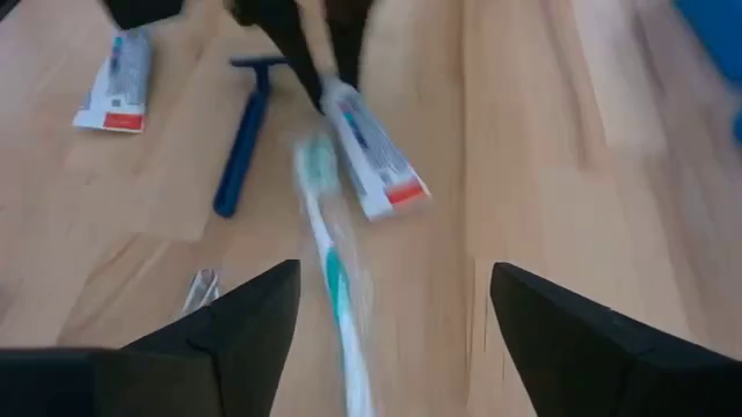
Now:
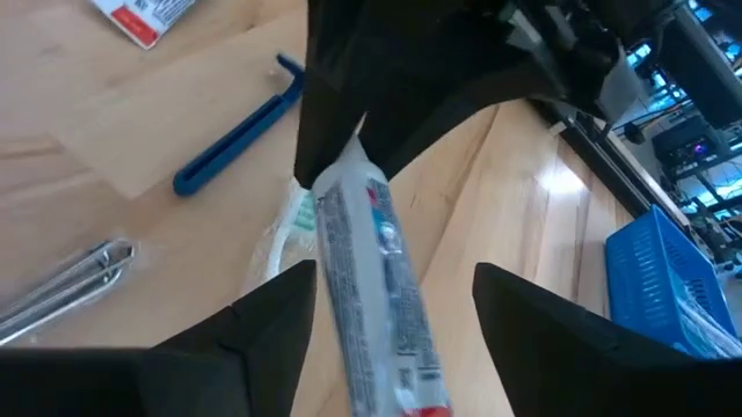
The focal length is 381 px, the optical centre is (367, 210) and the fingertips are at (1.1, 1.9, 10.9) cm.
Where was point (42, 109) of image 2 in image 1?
[110, 218]
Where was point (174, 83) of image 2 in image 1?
[175, 141]
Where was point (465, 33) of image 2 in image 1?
out of view
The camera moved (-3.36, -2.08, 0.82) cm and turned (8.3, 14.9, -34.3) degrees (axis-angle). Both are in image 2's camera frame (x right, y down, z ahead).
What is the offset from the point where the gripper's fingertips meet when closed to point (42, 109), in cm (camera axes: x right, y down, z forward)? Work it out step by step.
In image 1: (110, 218)
Lens distortion: small
With the camera's turn undone = (110, 218) rotated by (-8.3, -14.9, 34.3) degrees = (-20, 66)
Shift in x = -20 − 42 = -62 px
Pixels from centre = -20 − 367 = -387 px
Depth = (focal length × move right − pixels from centre × move ahead) / shift = (381 × (-3.36) − (-387) × 0.82) / (-62) = (-1280.16 − (-317.34)) / (-62) = -962.82 / (-62) = 15.5 cm
Right of the camera ≈ -13.4 cm
Down from the camera ≈ -4.2 cm
From the fingertips = (right, down, depth) − fingertips = (-13.4, -4.2, 15.5) − (1.1, 1.9, 10.9) = (-14.5, -6.1, 4.6) cm
Between the fingers? no
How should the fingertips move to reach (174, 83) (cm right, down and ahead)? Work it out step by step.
In image 1: (175, 141)
Lens distortion: small
With the camera's turn undone = (175, 141) rotated by (-8.3, -14.9, 34.3) degrees = (117, 49)
Shift in x = 117 − 174 = -57 px
Pixels from centre = 117 − 367 = -250 px
Depth = (focal length × move right − pixels from centre × move ahead) / shift = (381 × (-3.36) − (-250) × 0.82) / (-57) = (-1280.16 − (-205)) / (-57) = -1075.16 / (-57) = 18.9 cm
Right of the camera ≈ -9.7 cm
Down from the camera ≈ -6.4 cm
From the fingertips = (right, down, depth) − fingertips = (-9.7, -6.4, 18.9) − (1.1, 1.9, 10.9) = (-10.8, -8.3, 8.0) cm
Between the fingers? no
